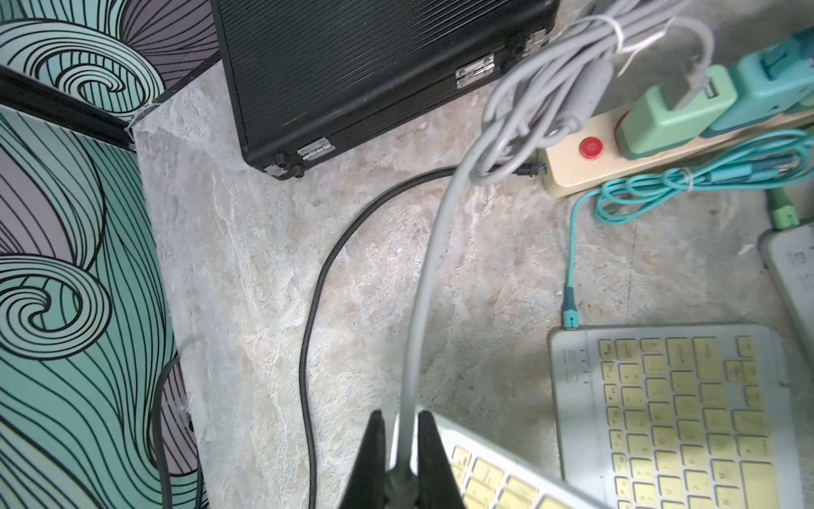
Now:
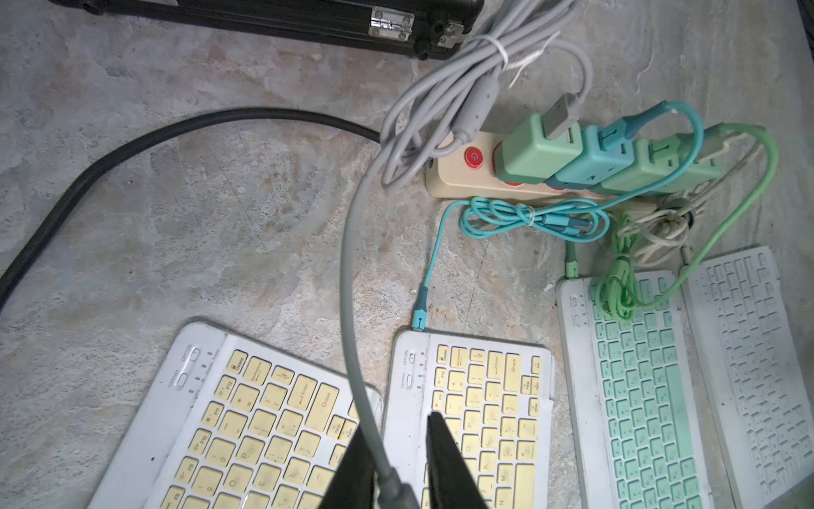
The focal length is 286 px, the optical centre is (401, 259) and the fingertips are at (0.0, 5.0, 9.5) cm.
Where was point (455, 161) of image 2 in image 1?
[570, 160]
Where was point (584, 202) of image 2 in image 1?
[775, 137]
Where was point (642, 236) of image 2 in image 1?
out of view
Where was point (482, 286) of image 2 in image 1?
[640, 270]
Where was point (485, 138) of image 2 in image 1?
[601, 121]
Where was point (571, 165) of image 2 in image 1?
[728, 113]
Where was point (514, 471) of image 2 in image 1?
[739, 469]
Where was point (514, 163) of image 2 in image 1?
[639, 142]
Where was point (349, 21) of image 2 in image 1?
[440, 90]
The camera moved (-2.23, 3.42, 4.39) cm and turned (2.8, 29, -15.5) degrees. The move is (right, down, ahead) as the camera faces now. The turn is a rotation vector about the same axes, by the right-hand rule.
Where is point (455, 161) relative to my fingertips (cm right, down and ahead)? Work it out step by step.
In image 1: (570, 160)
Lens distortion: small
Without the rotation = (570, 160) rotated by (-2.8, -29, 15.5) degrees = (424, 212)
Shift in y = 212 - 161 = 51 px
Pixels from centre = 212 - 259 = -47 px
Depth = (focal length * move down - pixels from centre * move ahead) / shift = (286 * 3.42 - (-47) * 4.39) / 51 = (978.12 - (-206.33)) / 51 = 1184.45 / 51 = 23.2 cm
Right of the camera ≈ 4.4 cm
Down from the camera ≈ -7.5 cm
Offset = (right, down, depth) - fingertips = (4.4, -7.5, 23.2) - (0.0, 5.0, 9.5) = (4.4, -12.5, 13.7) cm
Between the fingers? no
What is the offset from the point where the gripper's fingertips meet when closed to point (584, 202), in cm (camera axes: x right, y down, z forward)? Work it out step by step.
In image 1: (775, 137)
Lens distortion: small
Without the rotation = (775, 137) rotated by (-2.8, -29, 15.5) degrees = (534, 244)
Shift in x = 534 - 584 = -50 px
Pixels from centre = 534 - 401 = 133 px
Depth = (focal length * move right - pixels from centre * move ahead) / shift = (286 * (-2.23) - 133 * 4.39) / (-50) = (-637.78 - 583.87) / (-50) = -1221.65 / (-50) = 24.4 cm
Right of the camera ≈ 15.7 cm
Down from the camera ≈ -4.6 cm
Offset = (right, down, depth) - fingertips = (15.7, -4.6, 24.4) - (0.0, 5.0, 9.5) = (15.7, -9.6, 14.9) cm
Between the fingers? no
